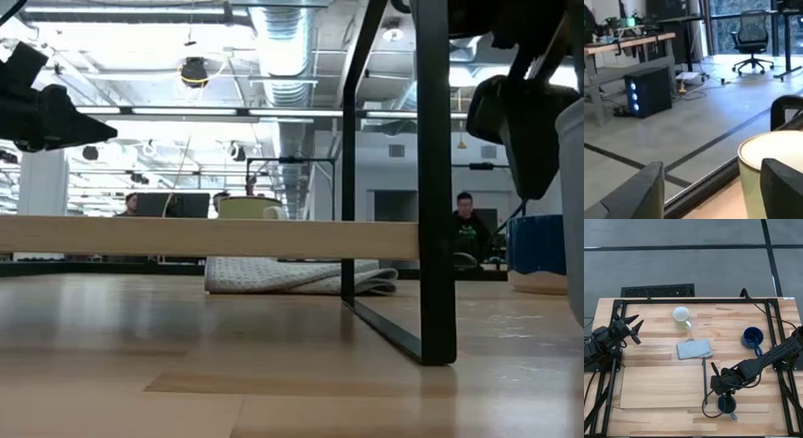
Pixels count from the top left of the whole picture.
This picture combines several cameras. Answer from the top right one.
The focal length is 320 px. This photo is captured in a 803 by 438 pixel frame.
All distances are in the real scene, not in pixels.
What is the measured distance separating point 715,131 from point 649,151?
627 millimetres

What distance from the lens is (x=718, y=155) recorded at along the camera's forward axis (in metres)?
2.42

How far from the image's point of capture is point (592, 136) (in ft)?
10.17

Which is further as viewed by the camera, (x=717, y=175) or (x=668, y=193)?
(x=668, y=193)

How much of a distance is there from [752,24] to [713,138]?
2.72 m

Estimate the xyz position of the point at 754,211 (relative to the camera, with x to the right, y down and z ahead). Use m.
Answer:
(0.057, 0.095, 0.299)

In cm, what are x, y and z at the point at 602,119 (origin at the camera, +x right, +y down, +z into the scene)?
(-96.6, 10.6, 335.5)

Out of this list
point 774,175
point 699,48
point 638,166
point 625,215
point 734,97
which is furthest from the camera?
point 699,48

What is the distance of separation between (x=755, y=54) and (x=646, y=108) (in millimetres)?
2572

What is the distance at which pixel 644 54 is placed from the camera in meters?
3.56

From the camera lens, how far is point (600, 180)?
221.7cm

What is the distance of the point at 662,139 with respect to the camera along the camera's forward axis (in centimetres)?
283.9

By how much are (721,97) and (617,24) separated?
4.754 feet

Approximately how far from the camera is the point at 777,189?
3.57 inches

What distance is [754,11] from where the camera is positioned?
4749mm

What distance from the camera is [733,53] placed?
220.60 inches

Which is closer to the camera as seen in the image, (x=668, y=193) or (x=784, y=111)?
(x=784, y=111)

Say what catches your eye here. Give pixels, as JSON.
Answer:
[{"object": "cream-white mug", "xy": [759, 208]}]
